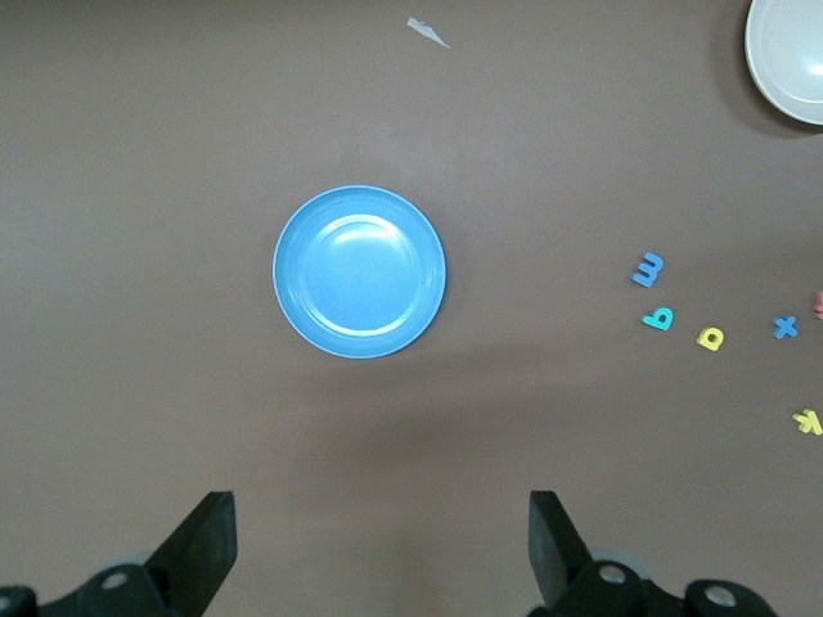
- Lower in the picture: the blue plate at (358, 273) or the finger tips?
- the finger tips
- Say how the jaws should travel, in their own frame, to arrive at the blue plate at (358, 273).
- left by 5.8 cm / up by 7.3 cm / forward by 43.1 cm
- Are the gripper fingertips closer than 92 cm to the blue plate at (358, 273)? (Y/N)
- Y
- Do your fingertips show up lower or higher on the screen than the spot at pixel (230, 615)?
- higher
